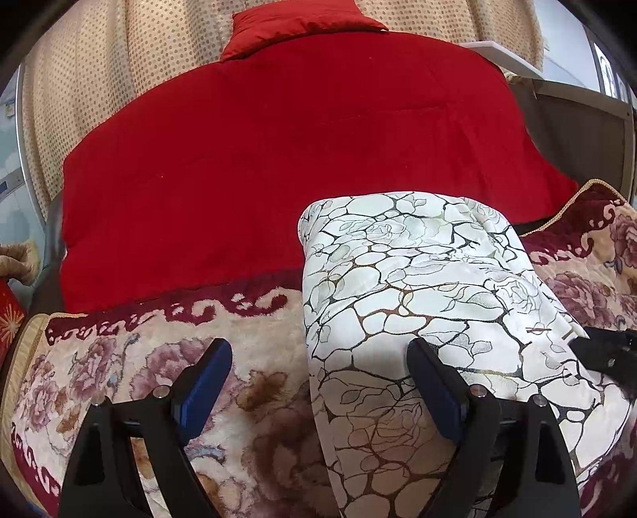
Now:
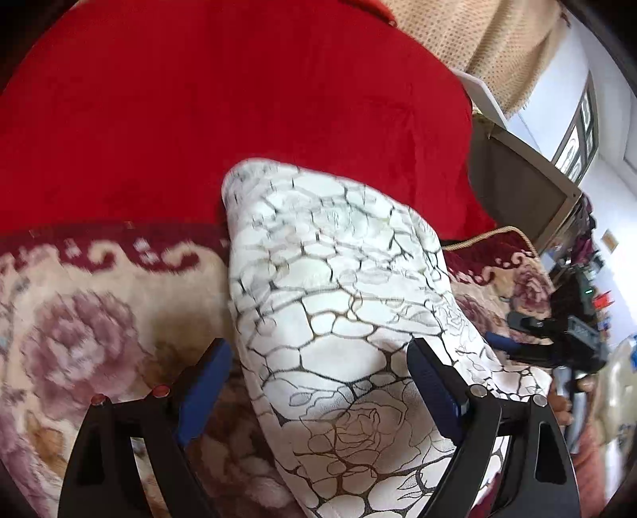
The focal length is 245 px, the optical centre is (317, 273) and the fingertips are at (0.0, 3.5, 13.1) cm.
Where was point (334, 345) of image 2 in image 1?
[385, 342]
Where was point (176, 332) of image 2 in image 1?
[266, 361]
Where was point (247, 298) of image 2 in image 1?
[313, 315]
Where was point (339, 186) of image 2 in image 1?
[389, 199]
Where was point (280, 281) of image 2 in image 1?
[337, 294]
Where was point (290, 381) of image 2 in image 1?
[342, 379]
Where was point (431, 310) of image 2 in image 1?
[492, 290]
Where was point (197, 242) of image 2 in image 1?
[285, 286]
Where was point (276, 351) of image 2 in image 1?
[332, 354]
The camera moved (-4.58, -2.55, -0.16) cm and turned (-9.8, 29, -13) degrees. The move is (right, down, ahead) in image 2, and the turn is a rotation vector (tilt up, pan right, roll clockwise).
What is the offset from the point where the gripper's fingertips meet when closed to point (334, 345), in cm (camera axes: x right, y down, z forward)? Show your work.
In image 1: (385, 342)
Lens distortion: small
Without the rotation = (385, 342) rotated by (9.8, -29, 13) degrees = (247, 297)
Shift in x = 247 - 334 = -87 px
Pixels from centre = 247 - 317 = -70 px
Depth = (focal length * move right - pixels from centre * move ahead) / shift = (245 * (-4.58) - (-70) * (-0.16)) / (-87) = (-1122.1 - 11.2) / (-87) = -1133.3 / (-87) = 13.0 cm
Right of the camera ≈ 0.9 cm
Down from the camera ≈ 4.0 cm
Offset = (right, down, depth) - fingertips = (0.9, 4.0, 13.0) - (0.0, 3.5, 13.1) = (0.9, 0.5, -0.1) cm
Would the fingertips close on that exact spot? yes
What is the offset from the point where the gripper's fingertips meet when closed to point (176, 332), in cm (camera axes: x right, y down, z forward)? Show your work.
In image 1: (266, 361)
Lens distortion: too large to triangulate
Estimated depth ≈ 17.9 cm
Right of the camera ≈ -12.1 cm
Down from the camera ≈ 5.0 cm
Offset = (right, down, depth) - fingertips = (-12.1, 5.0, 17.9) - (0.0, 3.5, 13.1) = (-12.1, 1.5, 4.8) cm
Would the fingertips close on that exact spot? no
